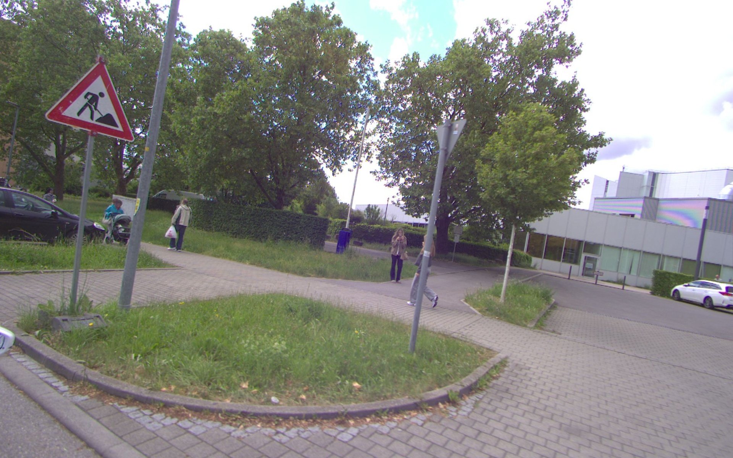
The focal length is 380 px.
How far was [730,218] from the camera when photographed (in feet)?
122

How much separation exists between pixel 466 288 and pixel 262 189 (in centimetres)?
1489

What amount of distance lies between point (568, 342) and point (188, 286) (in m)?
7.47

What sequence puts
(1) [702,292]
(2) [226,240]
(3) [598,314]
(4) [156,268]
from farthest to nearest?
1. (1) [702,292]
2. (2) [226,240]
3. (3) [598,314]
4. (4) [156,268]

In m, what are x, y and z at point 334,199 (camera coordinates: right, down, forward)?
(-3.25, -3.67, 35.95)

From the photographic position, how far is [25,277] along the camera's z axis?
21.5ft

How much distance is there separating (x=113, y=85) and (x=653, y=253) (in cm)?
4109

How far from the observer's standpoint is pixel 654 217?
4148cm

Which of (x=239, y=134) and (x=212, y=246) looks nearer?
(x=212, y=246)

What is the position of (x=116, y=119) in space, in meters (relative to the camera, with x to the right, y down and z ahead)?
(-2.82, -1.29, 4.21)

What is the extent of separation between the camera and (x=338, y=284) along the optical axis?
1035 centimetres

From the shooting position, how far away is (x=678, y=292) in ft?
75.2

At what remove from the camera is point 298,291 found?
7.56 metres

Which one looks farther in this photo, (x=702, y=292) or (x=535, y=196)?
(x=702, y=292)

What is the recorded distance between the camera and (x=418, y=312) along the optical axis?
25.7 ft

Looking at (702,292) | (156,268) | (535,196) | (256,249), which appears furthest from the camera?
(702,292)

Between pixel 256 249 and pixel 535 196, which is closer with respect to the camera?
pixel 535 196

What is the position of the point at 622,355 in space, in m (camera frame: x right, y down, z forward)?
(4.60, 2.01, 6.81)

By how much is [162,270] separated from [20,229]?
2906 millimetres

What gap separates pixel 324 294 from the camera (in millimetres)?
8469

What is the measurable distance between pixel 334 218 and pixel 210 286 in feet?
85.5

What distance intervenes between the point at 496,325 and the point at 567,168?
4291 millimetres

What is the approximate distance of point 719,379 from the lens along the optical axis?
239 inches
